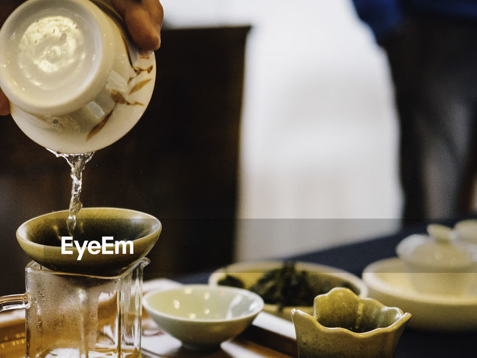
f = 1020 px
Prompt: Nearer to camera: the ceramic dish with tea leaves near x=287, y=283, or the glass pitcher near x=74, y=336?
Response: the glass pitcher

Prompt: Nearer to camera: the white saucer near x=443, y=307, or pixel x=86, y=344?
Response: pixel x=86, y=344

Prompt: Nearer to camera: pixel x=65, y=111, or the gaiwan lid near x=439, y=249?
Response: pixel x=65, y=111

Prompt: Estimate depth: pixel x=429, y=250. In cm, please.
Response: 87.5 cm

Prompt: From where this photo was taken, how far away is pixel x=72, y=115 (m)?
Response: 0.651 m

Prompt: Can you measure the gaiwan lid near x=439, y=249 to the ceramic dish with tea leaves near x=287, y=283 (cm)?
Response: 13.3 cm

